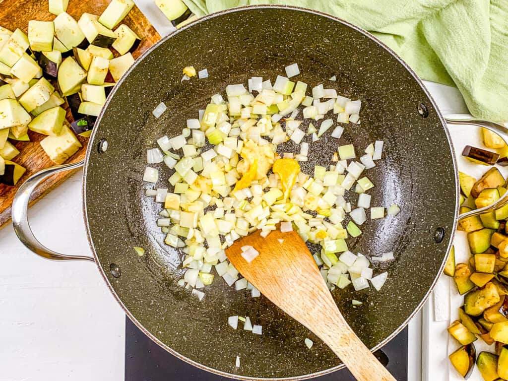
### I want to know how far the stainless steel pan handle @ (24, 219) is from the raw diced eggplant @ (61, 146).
Approximately 9.2cm.

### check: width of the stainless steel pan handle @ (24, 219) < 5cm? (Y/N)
N.

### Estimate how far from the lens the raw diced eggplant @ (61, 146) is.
Approximately 61.2cm.

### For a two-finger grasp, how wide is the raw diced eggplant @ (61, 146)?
Approximately 2.2cm.

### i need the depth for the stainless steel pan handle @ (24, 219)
Approximately 54.7cm.

